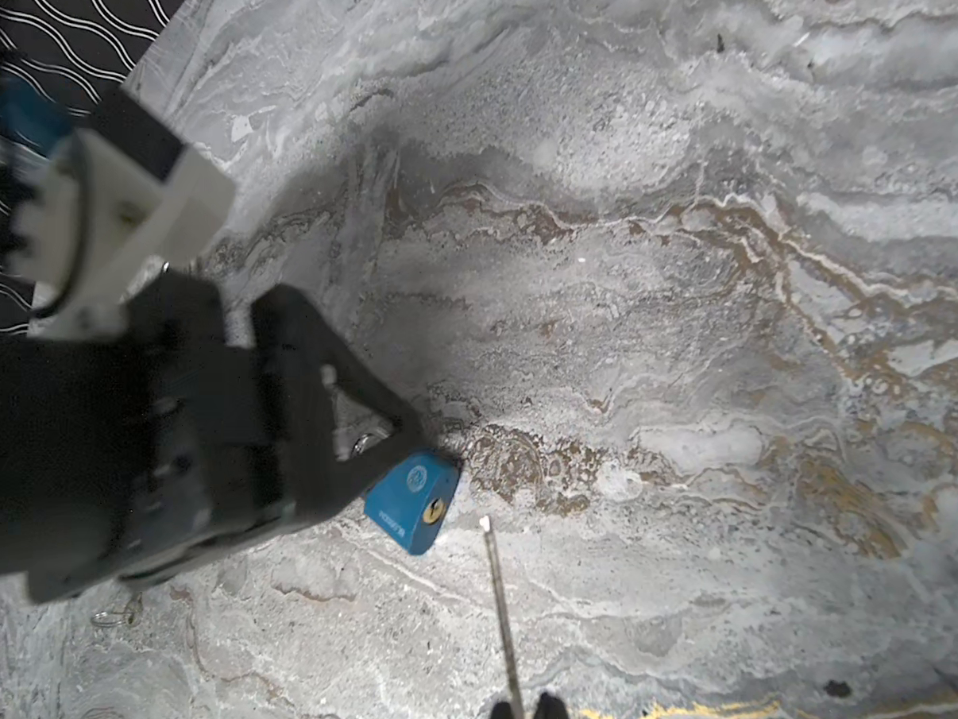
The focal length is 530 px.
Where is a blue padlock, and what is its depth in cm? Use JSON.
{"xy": [408, 500], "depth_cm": 21.5}
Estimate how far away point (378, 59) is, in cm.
31.2
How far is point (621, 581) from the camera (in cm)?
17.5
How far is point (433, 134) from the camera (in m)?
0.272
